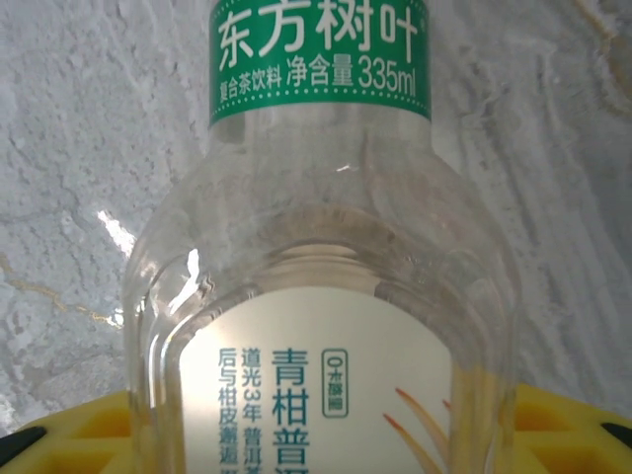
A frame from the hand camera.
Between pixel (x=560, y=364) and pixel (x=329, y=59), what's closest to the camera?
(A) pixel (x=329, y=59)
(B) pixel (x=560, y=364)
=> (A)
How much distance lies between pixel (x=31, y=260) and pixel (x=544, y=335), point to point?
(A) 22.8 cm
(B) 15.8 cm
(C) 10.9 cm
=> (B)
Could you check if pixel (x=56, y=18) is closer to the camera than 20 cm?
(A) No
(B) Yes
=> (B)
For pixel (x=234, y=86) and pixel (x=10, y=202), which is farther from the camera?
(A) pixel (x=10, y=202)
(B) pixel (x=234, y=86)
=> (A)
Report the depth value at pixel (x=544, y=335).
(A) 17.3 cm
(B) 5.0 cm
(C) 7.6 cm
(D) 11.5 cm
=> (D)
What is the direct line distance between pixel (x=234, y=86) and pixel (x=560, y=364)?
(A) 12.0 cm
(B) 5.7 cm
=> (A)
